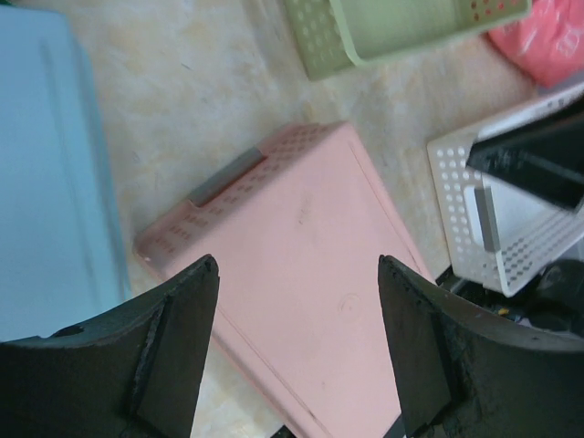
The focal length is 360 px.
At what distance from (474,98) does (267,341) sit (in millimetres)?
446

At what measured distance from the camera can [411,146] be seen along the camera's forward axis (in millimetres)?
447

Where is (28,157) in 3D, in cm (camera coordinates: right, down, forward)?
(-14.5, -3.4, 19.1)

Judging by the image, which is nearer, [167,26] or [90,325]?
[90,325]

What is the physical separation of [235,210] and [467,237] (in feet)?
1.079

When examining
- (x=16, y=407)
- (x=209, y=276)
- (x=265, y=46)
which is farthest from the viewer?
(x=265, y=46)

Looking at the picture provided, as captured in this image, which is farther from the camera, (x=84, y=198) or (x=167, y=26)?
(x=167, y=26)

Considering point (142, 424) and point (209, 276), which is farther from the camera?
point (209, 276)

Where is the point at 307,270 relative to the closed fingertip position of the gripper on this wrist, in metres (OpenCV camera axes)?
(0.008, 0.021, 0.135)

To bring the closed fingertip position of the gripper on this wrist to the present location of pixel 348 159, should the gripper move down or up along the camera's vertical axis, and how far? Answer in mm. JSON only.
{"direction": "up", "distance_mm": 69}

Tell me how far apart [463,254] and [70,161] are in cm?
44.8

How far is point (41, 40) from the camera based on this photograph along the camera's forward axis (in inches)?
7.50

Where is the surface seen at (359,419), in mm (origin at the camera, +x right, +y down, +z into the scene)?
(57, 181, 321)

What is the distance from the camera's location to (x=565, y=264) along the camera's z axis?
44.4 centimetres

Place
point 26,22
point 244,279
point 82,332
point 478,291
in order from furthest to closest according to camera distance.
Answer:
point 478,291, point 244,279, point 26,22, point 82,332

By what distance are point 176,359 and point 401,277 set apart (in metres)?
0.073

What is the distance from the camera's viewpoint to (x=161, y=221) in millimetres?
306

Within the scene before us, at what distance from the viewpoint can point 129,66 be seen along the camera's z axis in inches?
11.32

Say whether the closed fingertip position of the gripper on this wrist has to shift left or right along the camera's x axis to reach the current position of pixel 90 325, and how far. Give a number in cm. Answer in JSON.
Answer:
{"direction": "left", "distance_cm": 4.8}

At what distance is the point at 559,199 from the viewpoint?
0.250 m

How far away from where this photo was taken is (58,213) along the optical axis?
0.655ft

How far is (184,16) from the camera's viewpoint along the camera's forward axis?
0.306 meters

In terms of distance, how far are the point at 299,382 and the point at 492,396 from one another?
25.0cm

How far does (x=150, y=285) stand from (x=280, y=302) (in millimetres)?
119

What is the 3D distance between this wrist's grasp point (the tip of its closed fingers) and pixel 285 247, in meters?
0.124

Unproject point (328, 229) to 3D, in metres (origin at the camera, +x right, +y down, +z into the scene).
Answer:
(0.026, 0.008, 0.292)

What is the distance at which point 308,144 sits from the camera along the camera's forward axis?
0.291 metres
